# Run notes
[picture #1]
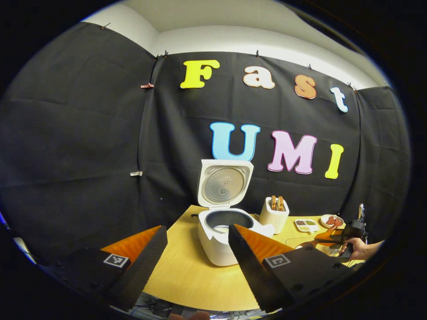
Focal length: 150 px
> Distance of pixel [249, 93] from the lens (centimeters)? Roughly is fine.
86 centimeters
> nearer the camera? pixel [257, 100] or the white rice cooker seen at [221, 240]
The white rice cooker seen at [221, 240]
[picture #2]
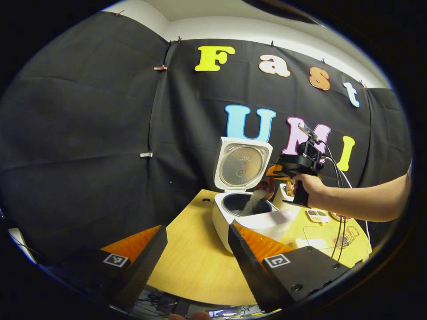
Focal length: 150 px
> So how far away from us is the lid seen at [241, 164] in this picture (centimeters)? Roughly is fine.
59 centimeters
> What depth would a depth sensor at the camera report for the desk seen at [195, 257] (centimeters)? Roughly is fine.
35 centimeters
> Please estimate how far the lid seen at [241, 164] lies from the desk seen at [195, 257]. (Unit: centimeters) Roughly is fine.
44 centimeters
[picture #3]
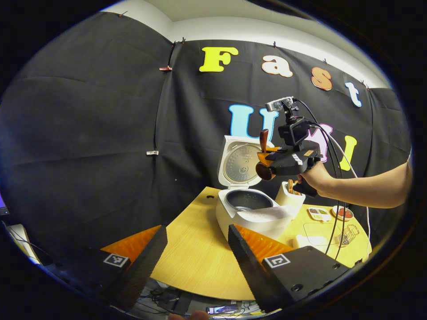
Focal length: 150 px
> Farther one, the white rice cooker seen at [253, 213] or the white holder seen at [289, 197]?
The white holder
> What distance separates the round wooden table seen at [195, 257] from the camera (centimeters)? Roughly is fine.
35 centimeters
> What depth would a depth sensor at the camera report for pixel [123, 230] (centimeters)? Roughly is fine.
71 centimeters
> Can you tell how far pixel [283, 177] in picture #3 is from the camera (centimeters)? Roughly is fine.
91 centimeters
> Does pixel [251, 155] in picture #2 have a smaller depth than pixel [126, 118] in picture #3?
Yes
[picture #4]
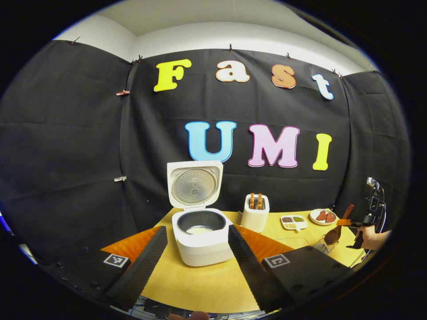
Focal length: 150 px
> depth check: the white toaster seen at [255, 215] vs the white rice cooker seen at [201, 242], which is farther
The white toaster
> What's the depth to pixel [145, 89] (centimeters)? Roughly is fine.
87 centimeters
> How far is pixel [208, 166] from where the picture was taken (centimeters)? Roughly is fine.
58 centimeters
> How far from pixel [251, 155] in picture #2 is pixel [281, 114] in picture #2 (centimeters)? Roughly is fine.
49 centimeters
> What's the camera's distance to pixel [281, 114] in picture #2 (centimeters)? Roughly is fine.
81 centimeters
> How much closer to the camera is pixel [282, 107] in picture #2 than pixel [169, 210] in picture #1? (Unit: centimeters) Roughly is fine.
19 centimeters
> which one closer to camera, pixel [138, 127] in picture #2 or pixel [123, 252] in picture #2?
Pixel [123, 252] in picture #2
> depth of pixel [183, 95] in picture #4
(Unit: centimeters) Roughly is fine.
86 centimeters
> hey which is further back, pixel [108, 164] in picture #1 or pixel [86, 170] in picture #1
Pixel [108, 164] in picture #1
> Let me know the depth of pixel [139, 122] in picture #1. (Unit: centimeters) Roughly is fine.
89 centimeters
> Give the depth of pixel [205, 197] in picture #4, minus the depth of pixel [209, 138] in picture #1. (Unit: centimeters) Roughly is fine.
-26 centimeters
